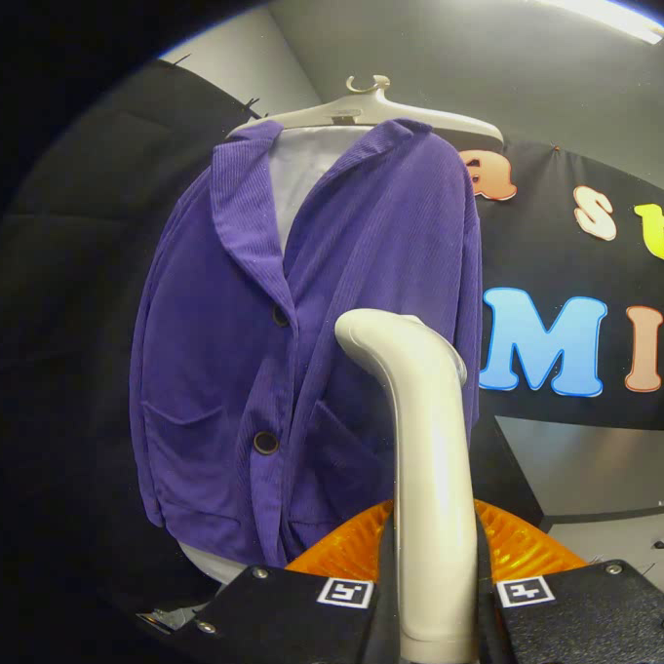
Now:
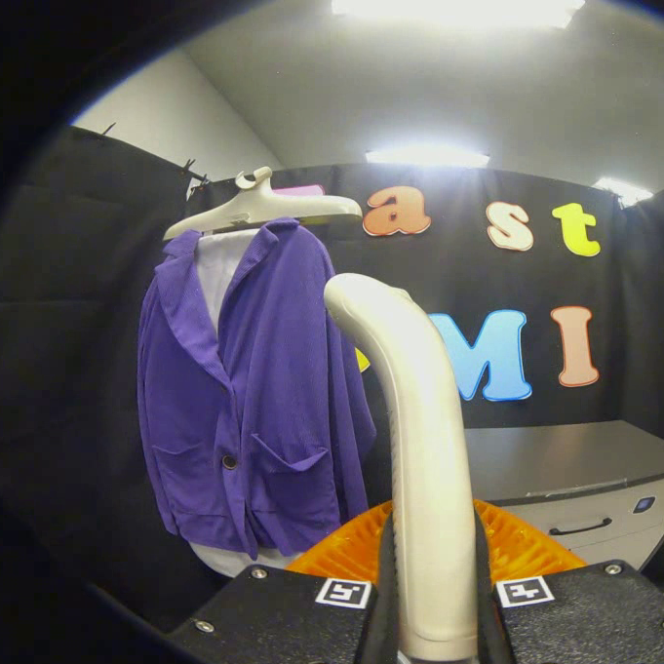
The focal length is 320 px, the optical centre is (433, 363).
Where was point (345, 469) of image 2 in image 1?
hidden
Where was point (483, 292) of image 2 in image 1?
[565, 275]
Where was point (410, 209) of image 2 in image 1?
[494, 174]
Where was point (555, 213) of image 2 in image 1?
[637, 210]
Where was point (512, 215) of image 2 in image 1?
[598, 203]
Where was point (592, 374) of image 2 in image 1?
[655, 382]
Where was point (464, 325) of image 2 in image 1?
[542, 306]
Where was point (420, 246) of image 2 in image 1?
[502, 214]
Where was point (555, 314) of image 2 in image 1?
[630, 312]
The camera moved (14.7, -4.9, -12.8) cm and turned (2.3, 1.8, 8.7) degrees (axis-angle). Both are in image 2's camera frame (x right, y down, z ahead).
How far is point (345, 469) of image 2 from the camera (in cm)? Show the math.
In image 1: hidden, so can't triangulate
Estimated depth ≈ 42.8 cm
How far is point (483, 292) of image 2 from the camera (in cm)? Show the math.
In image 1: (565, 275)
Lens distortion: too large to triangulate
Estimated depth ≈ 98.7 cm
